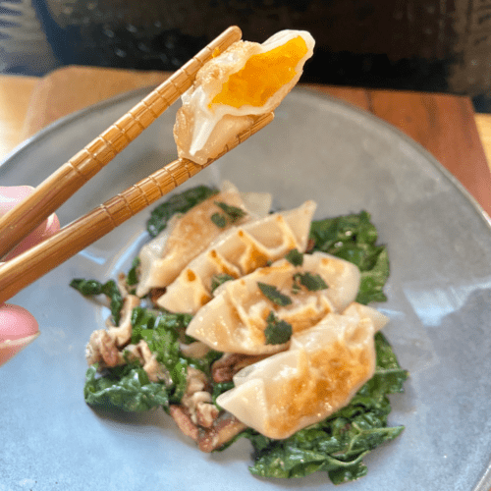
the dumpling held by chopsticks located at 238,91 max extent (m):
0.051
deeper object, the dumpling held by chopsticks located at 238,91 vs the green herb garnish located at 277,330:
green herb garnish
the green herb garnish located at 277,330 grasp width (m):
0.011
